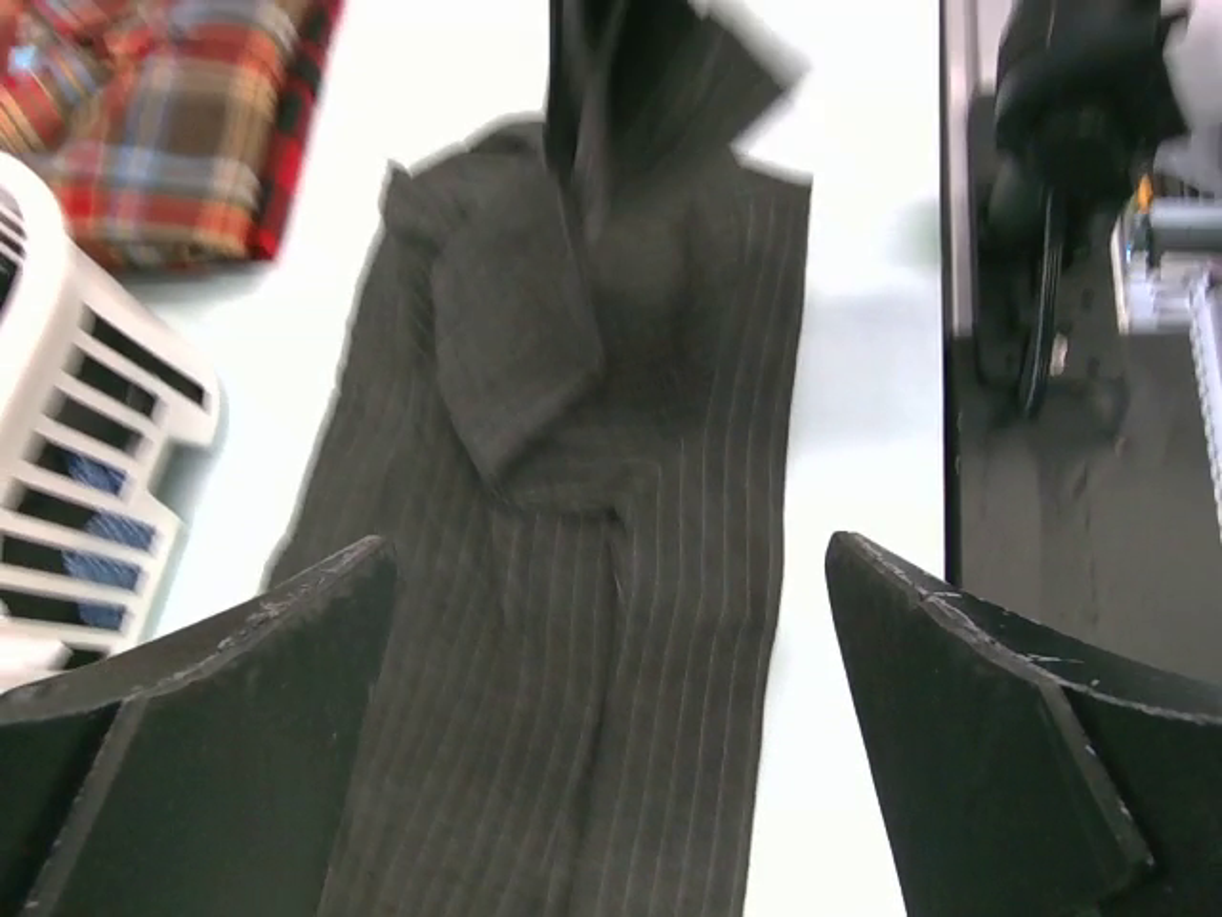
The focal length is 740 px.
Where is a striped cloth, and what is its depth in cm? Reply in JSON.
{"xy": [573, 650], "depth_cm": 36.9}
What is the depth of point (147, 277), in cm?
50.6
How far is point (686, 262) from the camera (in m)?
0.438
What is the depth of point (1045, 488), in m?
0.370
